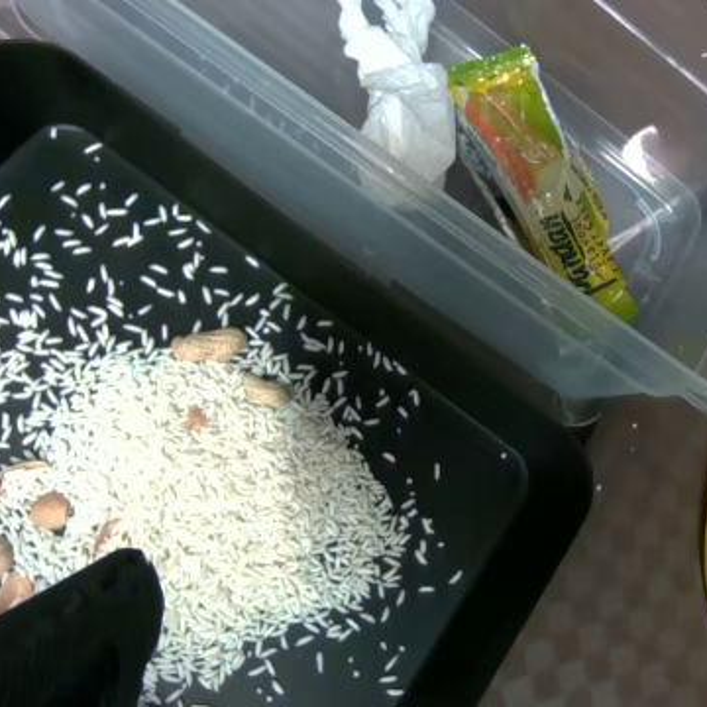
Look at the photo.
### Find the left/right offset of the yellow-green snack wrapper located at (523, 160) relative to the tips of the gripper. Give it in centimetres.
Right by 3.8 cm.

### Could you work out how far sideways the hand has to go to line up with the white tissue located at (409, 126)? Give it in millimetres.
Left by 11 mm.

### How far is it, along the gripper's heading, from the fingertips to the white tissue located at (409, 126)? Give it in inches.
Approx. 7.7 in.

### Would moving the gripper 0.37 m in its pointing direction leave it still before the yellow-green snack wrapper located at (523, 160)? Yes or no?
No.

